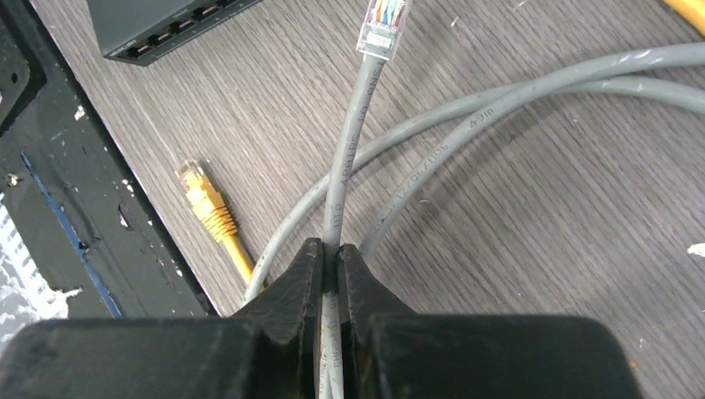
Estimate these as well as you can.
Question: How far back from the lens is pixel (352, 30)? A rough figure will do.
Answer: About 17 centimetres.

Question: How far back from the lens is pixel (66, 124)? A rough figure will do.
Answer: About 23 centimetres.

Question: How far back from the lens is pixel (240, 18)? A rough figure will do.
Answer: About 19 centimetres.

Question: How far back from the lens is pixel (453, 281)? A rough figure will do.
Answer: About 16 centimetres.

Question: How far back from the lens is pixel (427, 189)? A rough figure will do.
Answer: About 16 centimetres.

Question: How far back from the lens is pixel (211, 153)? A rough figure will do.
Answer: About 20 centimetres.

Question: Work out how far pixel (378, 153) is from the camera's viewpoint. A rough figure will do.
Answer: About 17 centimetres.

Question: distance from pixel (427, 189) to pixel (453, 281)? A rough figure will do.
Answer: About 4 centimetres.

